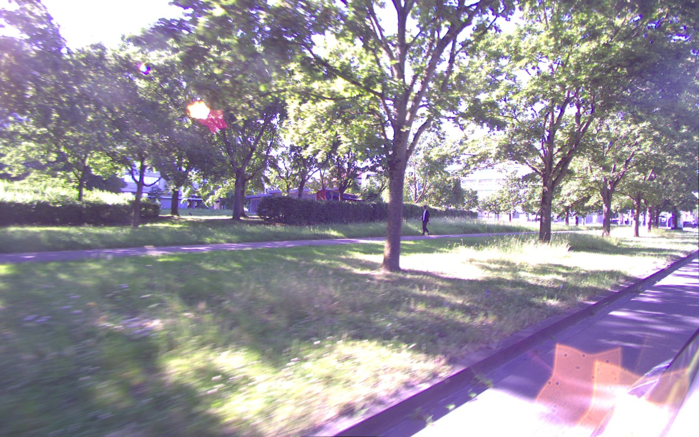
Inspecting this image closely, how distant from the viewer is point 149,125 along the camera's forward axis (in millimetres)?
15431

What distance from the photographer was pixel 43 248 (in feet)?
33.2

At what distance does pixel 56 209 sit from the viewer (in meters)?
21.2

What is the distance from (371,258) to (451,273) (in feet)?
8.58

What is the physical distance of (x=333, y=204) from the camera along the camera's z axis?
91.7 ft

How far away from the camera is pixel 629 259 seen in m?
11.0

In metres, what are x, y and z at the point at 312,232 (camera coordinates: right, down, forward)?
(-1.48, 0.81, 16.87)

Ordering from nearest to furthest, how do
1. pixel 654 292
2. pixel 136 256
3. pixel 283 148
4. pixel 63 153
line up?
1. pixel 654 292
2. pixel 136 256
3. pixel 63 153
4. pixel 283 148

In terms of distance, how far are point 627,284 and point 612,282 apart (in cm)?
43

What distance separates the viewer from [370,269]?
8234mm

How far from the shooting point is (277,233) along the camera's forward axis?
15607 millimetres

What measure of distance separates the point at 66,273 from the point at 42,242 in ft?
19.2

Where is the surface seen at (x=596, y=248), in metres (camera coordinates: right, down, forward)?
(9.84, 1.30, 14.11)

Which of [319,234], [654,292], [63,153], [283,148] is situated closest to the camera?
[654,292]

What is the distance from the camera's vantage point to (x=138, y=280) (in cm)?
594

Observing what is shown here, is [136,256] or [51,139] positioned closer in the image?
[136,256]

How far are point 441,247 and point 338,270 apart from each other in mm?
6841

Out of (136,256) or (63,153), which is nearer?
(136,256)

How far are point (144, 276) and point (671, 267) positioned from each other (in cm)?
1360

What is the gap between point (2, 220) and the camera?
63.7 ft

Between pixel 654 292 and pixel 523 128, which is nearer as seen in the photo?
pixel 654 292

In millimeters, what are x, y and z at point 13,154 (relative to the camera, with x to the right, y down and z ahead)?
(-19467, -3378, 21223)

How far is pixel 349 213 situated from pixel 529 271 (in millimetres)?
21984
